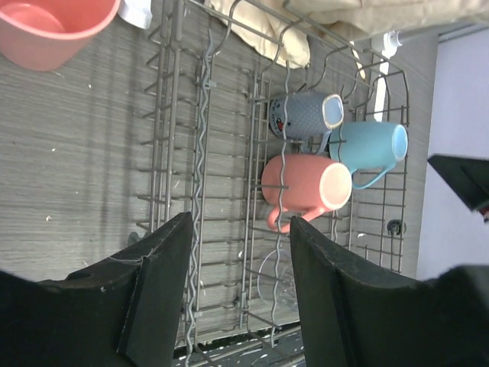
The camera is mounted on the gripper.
<question>what's the x/y/z offset of the salmon-pink cup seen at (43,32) from the fingertips in centimetres? camera axes: x right, y down, z forward</question>
<answer>(-11.4, -10.5, 2.1)</answer>
